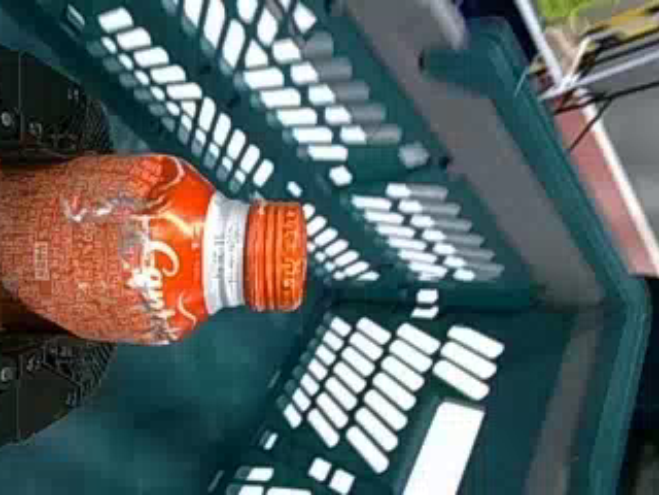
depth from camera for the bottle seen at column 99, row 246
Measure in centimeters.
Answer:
Around 13.4 centimeters.
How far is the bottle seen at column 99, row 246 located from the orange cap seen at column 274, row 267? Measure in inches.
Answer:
Around 2.1 inches.
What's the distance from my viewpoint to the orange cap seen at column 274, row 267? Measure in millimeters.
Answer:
Around 141 millimeters.
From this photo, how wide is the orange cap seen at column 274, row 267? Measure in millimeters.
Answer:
Around 19 millimeters.
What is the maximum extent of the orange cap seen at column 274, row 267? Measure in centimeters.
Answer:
Around 3.5 centimeters.
